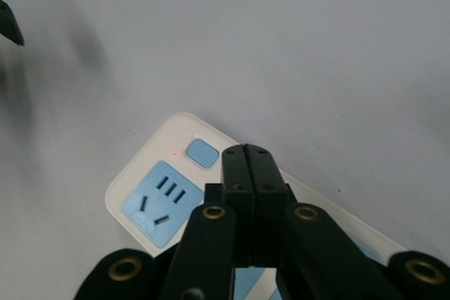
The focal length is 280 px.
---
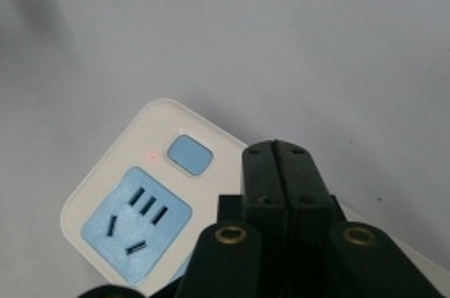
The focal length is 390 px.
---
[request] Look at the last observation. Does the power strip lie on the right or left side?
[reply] left
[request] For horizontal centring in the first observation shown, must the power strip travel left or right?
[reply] right
